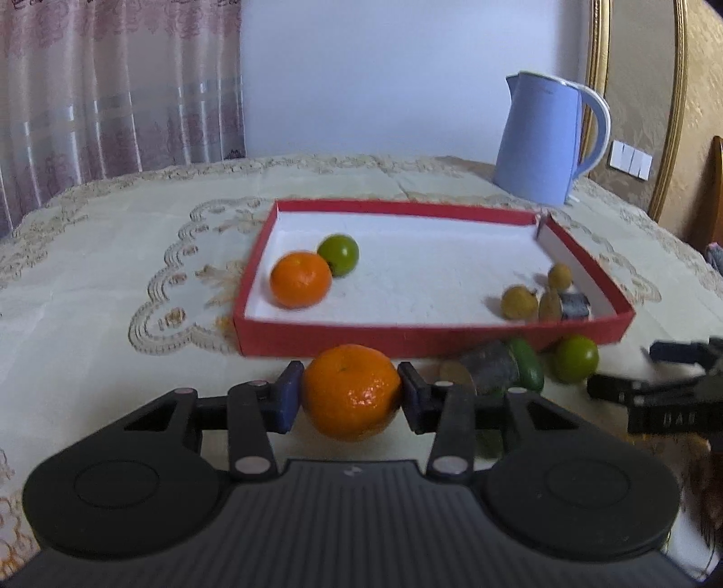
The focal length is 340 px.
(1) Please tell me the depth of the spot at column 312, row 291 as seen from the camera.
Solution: Close to 23.3cm.
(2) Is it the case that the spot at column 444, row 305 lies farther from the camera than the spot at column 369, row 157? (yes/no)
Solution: no
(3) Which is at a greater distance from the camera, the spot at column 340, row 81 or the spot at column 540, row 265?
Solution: I'd go with the spot at column 340, row 81.
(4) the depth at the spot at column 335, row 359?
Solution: The depth is 13.2cm.
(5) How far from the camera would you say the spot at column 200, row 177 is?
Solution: The spot at column 200, row 177 sits about 49.6cm away.
